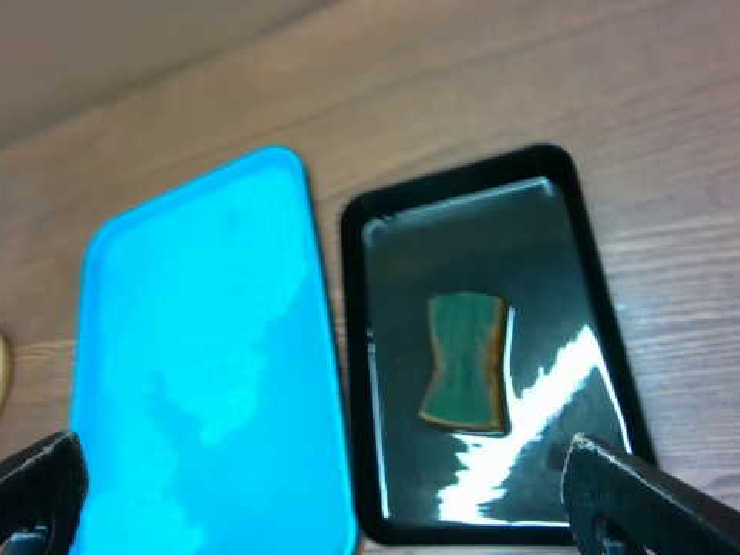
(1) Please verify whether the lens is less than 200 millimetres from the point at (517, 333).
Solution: No.
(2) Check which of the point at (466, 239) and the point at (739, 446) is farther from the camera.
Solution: The point at (466, 239).
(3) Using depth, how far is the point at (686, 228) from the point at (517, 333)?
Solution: Approximately 136 millimetres.
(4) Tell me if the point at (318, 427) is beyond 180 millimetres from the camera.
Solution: Yes.
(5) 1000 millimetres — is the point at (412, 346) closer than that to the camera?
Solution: Yes.
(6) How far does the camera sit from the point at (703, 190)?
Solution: Approximately 375 millimetres.
